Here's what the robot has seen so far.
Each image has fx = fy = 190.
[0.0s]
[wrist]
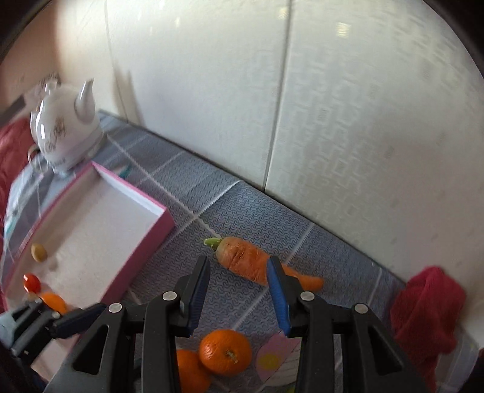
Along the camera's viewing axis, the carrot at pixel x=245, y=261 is 5.7 in out.
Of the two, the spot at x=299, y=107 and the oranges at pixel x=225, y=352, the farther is the spot at x=299, y=107.
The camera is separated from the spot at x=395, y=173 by 4.3 in.
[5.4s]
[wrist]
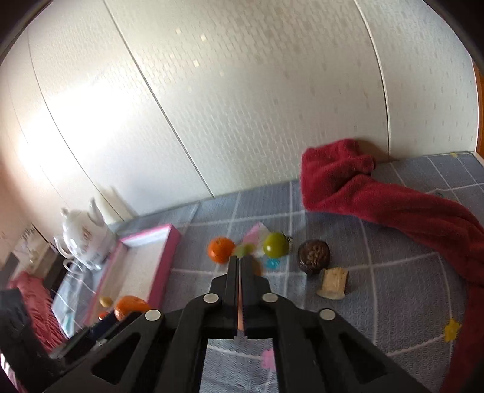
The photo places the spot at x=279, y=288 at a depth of 8.0 in.
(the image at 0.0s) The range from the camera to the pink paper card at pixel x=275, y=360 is 4.6 in.
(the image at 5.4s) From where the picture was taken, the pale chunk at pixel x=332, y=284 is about 6.0 in away.
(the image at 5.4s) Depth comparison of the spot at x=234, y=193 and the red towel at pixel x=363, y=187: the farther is the spot at x=234, y=193.
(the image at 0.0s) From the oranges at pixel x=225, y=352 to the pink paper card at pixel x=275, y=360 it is 2.1 in.
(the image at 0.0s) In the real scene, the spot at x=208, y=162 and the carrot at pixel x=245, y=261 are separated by 7.0 in, point to point.
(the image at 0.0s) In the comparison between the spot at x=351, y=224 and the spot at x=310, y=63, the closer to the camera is the spot at x=310, y=63.
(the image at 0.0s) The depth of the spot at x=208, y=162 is 10.6 in.
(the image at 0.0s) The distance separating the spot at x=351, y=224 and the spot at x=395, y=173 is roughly 3.2 in.
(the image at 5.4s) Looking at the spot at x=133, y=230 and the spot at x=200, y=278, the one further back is the spot at x=133, y=230.
